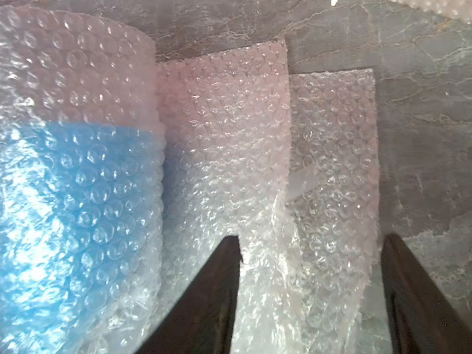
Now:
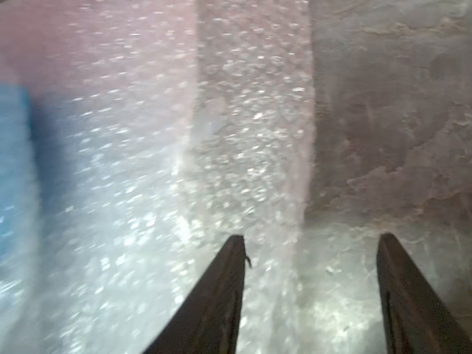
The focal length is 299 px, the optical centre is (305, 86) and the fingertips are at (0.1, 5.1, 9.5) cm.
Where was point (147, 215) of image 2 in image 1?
[244, 254]
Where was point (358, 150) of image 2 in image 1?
[410, 214]
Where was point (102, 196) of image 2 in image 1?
[207, 233]
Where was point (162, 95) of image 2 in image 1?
[262, 155]
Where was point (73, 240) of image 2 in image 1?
[182, 270]
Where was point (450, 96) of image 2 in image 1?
out of view
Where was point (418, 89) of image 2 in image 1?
[459, 169]
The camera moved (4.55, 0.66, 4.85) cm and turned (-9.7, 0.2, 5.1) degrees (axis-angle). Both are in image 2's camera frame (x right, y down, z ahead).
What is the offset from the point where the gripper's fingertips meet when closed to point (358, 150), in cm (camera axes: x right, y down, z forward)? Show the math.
In image 1: (410, 214)
Lens distortion: small
Without the rotation = (410, 214) rotated by (9.7, -0.2, -5.1) degrees = (412, 149)
Shift in x = 412 - 358 = 54 px
Pixels from centre = 412 - 305 = 107 px
Depth = (focal length · move right - pixels from centre · move ahead) / shift = (299 · 4.55 - 107 · 4.85) / 54 = (1360.45 - 518.95) / 54 = 841.5 / 54 = 15.6 cm
Right of the camera ≈ 2.8 cm
Down from the camera ≈ 3.1 cm
Offset = (right, down, depth) - fingertips = (2.8, 3.1, 15.6) - (0.1, 5.1, 9.5) = (2.7, -2.0, 6.1) cm
Is that point where the fingertips would close? no
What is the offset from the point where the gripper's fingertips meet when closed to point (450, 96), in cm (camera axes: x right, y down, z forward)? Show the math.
In image 1: out of view, so can't triangulate
Estimated depth ≈ 15.1 cm
Right of the camera = (x - centre x) · depth / focal length = (450 - 305) · 15.1 / 299 = 7.3 cm
Down from the camera = (y - centre y) · depth / focal length = (96 - 86) · 15.1 / 299 = 0.5 cm
Offset = (right, down, depth) - fingertips = (7.3, 0.5, 15.1) - (0.1, 5.1, 9.5) = (7.2, -4.6, 5.6) cm
Is that point where the fingertips would close? no
